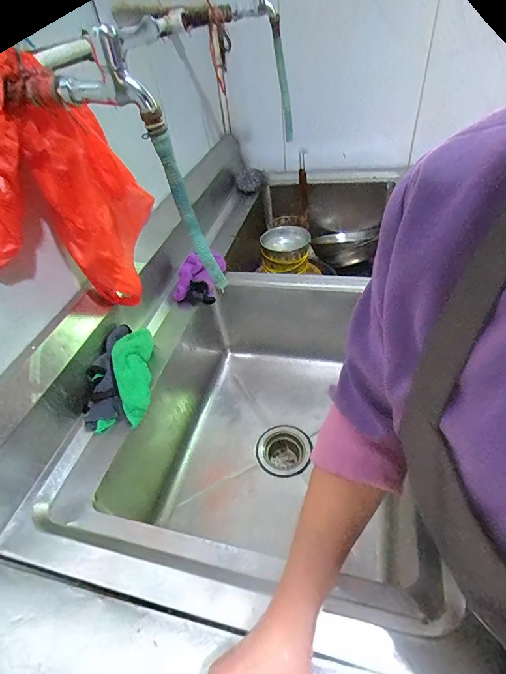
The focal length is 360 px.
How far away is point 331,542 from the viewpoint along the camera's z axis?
31.9 centimetres

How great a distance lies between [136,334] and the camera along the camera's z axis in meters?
0.635

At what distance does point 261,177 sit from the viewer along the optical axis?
3.693 ft

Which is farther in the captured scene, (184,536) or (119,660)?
(184,536)

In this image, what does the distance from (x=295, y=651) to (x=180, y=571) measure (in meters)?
0.174

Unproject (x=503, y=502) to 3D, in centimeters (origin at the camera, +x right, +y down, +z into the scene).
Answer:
(13.1, 8.7, 19.0)

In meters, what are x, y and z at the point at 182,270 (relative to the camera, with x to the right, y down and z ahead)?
(-0.151, -0.144, 0.782)

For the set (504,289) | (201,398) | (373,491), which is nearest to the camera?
(504,289)

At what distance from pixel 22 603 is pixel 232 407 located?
0.505 metres

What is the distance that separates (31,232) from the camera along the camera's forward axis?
496mm

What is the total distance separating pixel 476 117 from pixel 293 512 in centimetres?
114.7

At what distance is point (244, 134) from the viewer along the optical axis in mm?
1128

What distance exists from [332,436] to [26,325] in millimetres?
472

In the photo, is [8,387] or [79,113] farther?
[8,387]

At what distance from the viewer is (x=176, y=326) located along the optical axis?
75.1 cm

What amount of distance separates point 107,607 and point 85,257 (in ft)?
1.443

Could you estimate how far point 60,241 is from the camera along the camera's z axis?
1.804ft

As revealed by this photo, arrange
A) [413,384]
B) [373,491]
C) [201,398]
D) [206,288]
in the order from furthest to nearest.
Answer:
[201,398], [206,288], [373,491], [413,384]

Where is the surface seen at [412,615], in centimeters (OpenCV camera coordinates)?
(15.8, 27.6, 36.1)

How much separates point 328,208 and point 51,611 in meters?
1.186

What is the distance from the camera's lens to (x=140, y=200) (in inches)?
22.22

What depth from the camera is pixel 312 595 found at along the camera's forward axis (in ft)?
0.990

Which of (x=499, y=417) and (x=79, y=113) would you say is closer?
(x=499, y=417)
